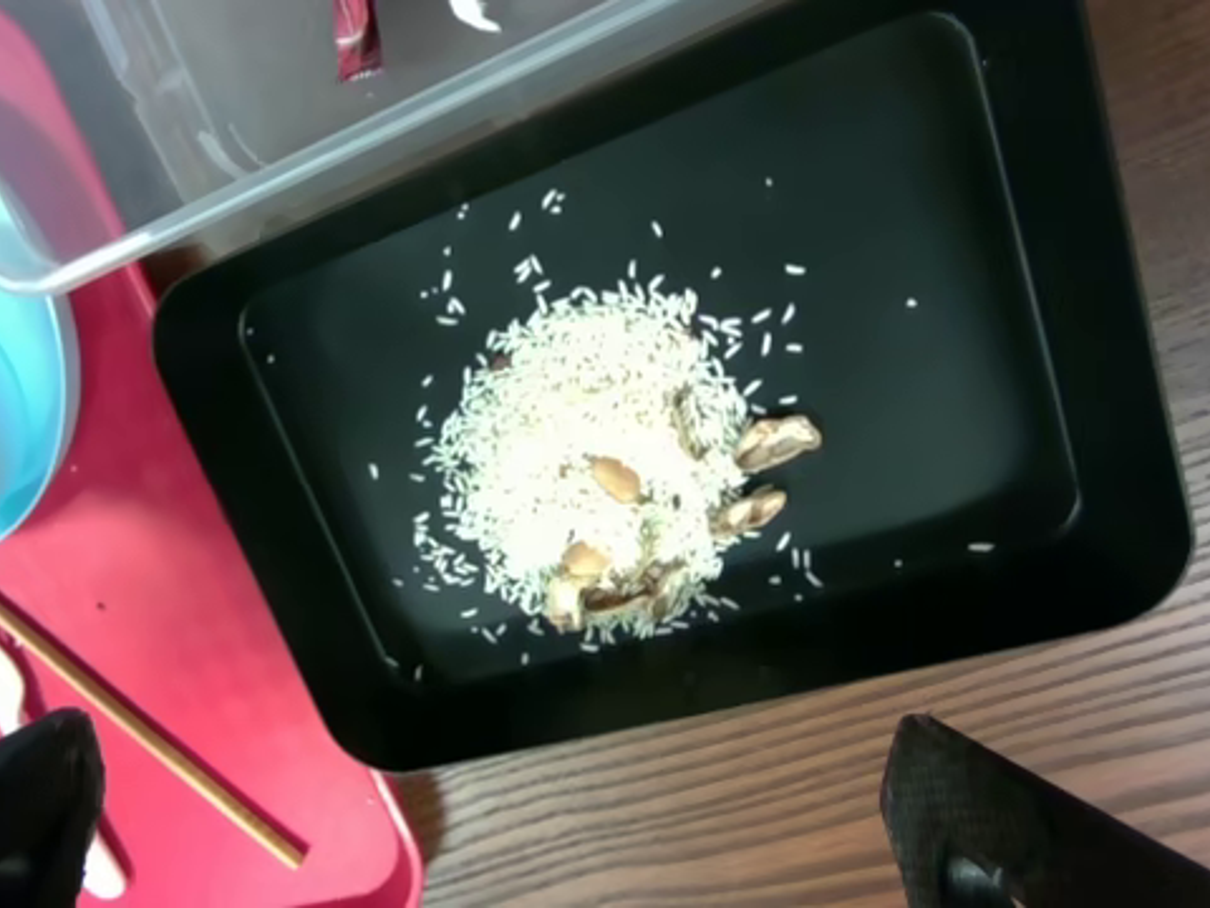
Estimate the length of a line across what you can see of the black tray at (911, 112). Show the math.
Physical span: about 27.0 cm
Opposite edges: (207, 473), (1134, 276)
Span in pixels = sqrt((1134 - 207)^2 + (473 - 276)^2) = 948 px
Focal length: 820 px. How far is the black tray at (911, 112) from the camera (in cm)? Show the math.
Distance from the camera = focal length * physical span / span in pixels = 820 * 27.0 / 948 = 23.4 cm
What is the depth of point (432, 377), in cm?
28.4
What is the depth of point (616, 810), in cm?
32.4
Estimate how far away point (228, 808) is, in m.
0.357
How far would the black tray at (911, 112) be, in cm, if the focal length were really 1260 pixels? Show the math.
Distance from the camera = focal length * physical span / span in pixels = 1260 * 27.0 / 948 = 35.9 cm
